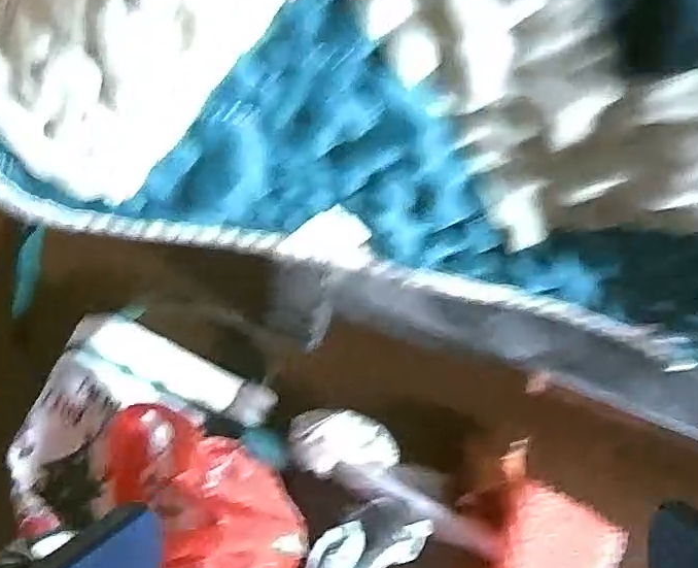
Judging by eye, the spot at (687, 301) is 24.0 cm from the camera.
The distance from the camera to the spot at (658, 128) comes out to 17.4 cm.
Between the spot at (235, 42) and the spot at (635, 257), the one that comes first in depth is the spot at (235, 42).
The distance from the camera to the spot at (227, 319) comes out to 49.4 cm.
